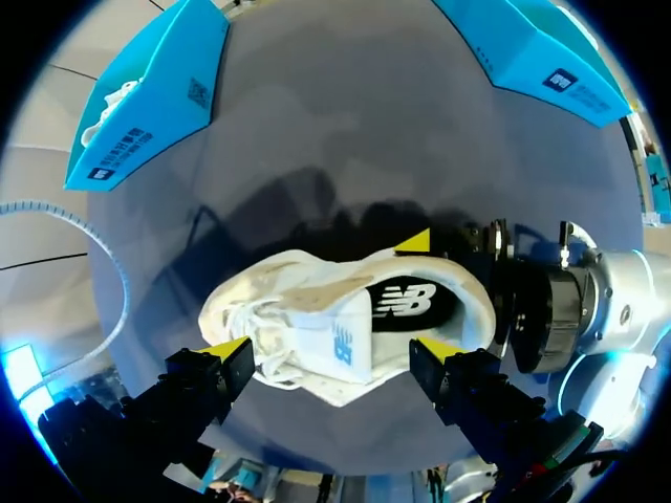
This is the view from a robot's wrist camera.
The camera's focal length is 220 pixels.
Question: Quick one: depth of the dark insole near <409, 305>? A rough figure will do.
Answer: That's 187 millimeters.

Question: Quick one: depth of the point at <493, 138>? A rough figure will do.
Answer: That's 192 millimeters.

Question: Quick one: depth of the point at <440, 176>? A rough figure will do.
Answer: That's 210 millimeters.

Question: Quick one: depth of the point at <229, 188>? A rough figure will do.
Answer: That's 246 millimeters.

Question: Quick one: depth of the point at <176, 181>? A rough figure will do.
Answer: That's 259 millimeters.

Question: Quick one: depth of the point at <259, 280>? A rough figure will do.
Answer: That's 198 millimeters.

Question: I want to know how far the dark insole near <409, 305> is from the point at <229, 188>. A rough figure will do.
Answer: Somewhere around 244 millimeters.

